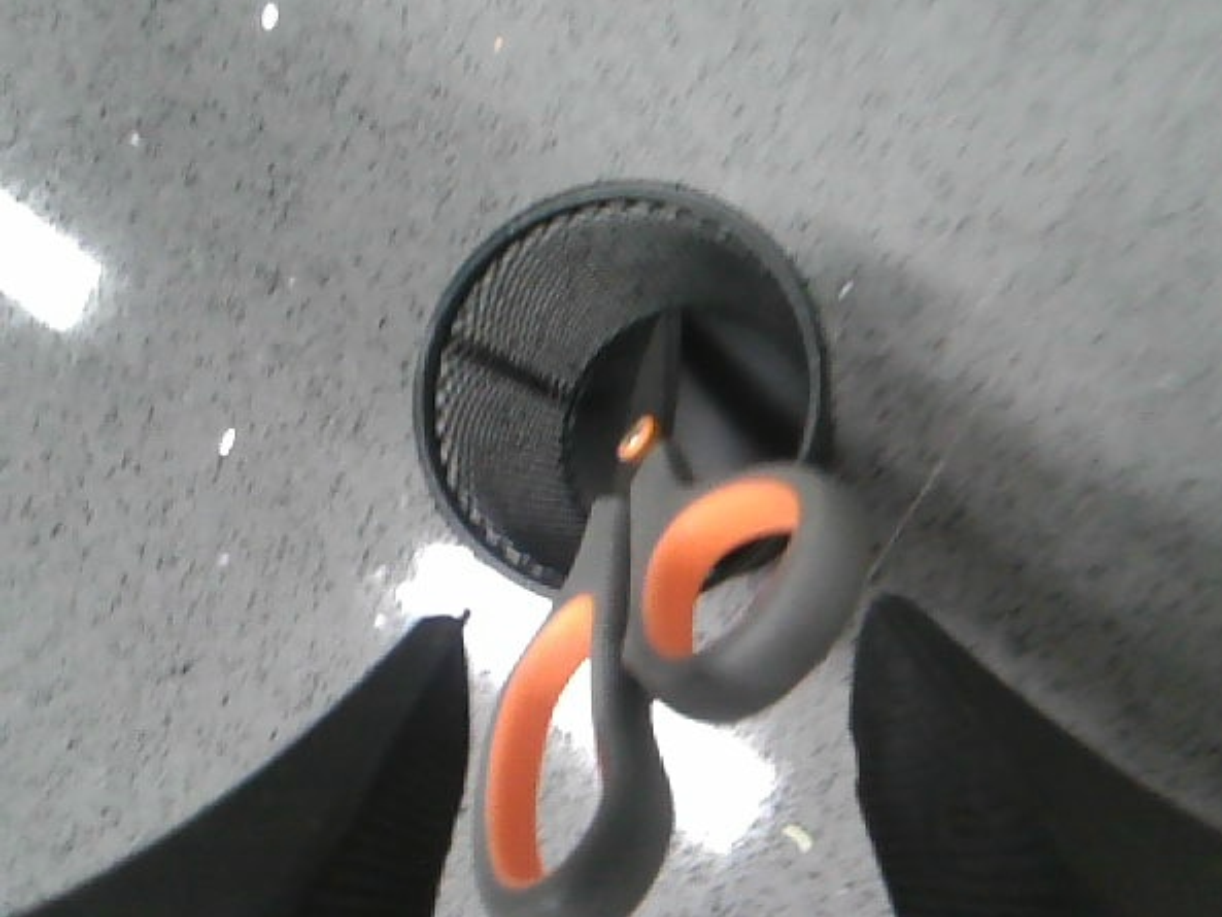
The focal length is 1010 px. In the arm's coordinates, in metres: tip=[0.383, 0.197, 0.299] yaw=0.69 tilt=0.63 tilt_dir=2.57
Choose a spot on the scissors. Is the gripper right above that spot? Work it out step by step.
Scissors: at (662, 530)
Going straight down, the gripper lands at: (684, 677)
Error right in the image ≈ -0.007 m
Error up in the image ≈ 0.020 m
Image right, in the arm's axes = (cos(yaw), sin(yaw)) = (cos(0.69), sin(0.69)) = (0.771, 0.637)
Image up, in the arm's axes = (-sin(yaw), cos(yaw)) = (-0.637, 0.771)
Move = error right × image right + error up × image up = -0.007 × (0.771, 0.637) + 0.020 × (-0.637, 0.771) = (-0.018, 0.011) m
Goal = tip + move = (0.383, 0.197) + (-0.018, 0.011) = (0.365, 0.208) m
Distance to move = √((-0.018)² + 0.011²) = 0.021 m
Lined up (within 0.02 m)? 0.021 ≥ 0.02, so no
